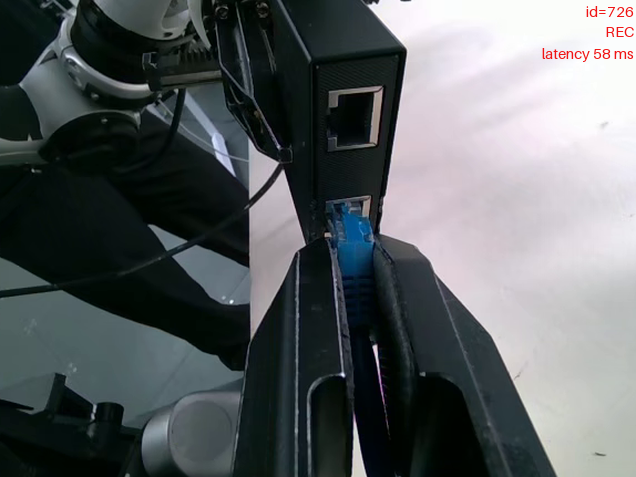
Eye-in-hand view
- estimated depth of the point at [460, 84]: 32 cm
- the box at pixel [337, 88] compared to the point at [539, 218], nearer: the box at pixel [337, 88]
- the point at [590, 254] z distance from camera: 21 cm
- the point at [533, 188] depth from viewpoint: 25 cm
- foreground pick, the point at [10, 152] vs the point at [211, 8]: the point at [211, 8]
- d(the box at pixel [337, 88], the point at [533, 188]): 20 cm
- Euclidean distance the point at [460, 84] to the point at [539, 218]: 14 cm
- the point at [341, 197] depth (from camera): 10 cm
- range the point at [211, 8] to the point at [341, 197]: 7 cm
